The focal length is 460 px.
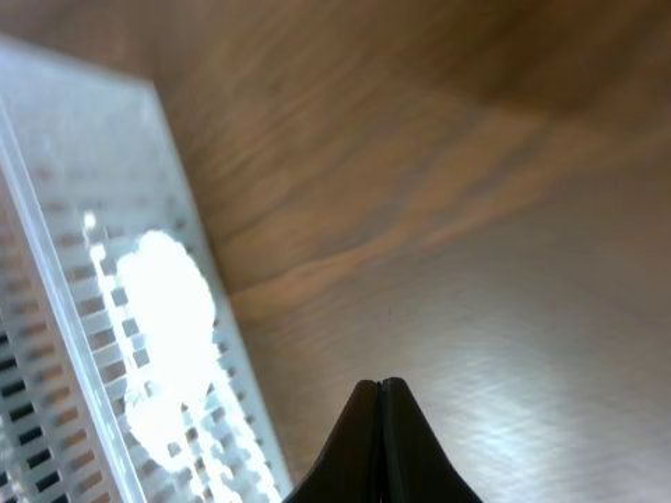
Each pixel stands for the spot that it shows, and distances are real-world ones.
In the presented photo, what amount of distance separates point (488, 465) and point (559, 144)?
0.481 ft

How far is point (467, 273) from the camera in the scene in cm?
19.4

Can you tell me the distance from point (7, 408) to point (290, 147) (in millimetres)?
200

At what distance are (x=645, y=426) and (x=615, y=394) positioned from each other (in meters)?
0.017

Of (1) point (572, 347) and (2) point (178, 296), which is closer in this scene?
(1) point (572, 347)

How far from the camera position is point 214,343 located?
0.239 meters

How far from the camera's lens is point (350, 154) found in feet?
0.683

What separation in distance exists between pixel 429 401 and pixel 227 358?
0.349 feet

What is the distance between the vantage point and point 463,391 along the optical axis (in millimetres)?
204

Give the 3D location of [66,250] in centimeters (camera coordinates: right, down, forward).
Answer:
(-10.0, 0.0, 17.7)

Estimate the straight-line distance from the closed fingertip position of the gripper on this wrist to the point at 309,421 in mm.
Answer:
162

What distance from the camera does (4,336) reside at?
0.255 m

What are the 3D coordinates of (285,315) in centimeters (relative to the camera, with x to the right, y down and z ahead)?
(-2.5, 3.3, 23.9)

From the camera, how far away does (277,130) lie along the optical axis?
223 millimetres

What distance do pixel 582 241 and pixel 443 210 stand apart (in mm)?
57

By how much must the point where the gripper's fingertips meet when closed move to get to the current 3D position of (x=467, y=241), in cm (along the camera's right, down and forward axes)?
(4.9, -3.9, 9.7)

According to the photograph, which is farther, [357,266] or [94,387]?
[357,266]

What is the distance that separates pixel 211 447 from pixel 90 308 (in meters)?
0.085

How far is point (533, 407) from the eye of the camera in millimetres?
191

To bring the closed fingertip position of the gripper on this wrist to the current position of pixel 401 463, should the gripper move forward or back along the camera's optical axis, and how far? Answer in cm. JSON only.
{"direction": "back", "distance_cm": 3.4}

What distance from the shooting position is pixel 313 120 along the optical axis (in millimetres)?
213

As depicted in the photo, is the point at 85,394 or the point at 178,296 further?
the point at 178,296

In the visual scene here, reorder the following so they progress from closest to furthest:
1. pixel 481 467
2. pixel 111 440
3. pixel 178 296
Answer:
pixel 111 440
pixel 481 467
pixel 178 296

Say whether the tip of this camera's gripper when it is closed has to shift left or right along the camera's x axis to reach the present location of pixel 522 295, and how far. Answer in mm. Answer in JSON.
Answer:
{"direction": "right", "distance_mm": 71}

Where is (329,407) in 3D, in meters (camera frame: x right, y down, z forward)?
(-0.003, 0.081, 0.238)

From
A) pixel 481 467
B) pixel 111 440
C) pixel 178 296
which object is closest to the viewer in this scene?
pixel 111 440

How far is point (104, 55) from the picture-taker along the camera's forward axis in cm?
26.3
